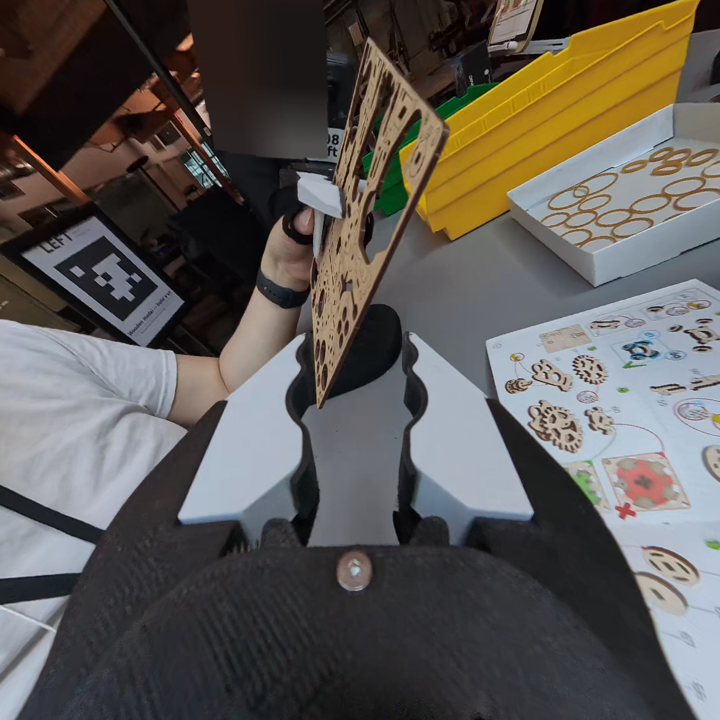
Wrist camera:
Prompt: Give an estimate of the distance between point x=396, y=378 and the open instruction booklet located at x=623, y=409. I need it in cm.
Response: Looks like 17.2 cm.

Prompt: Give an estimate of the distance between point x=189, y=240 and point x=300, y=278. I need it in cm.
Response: Looks like 239.6 cm.

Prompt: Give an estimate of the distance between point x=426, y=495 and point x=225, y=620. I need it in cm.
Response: Looks like 4.3 cm.

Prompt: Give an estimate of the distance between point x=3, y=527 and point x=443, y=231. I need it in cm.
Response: Looks like 56.2 cm.

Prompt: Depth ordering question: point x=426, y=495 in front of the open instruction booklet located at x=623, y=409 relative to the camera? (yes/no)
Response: yes

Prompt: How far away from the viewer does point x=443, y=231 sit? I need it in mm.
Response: Depth: 462 mm.

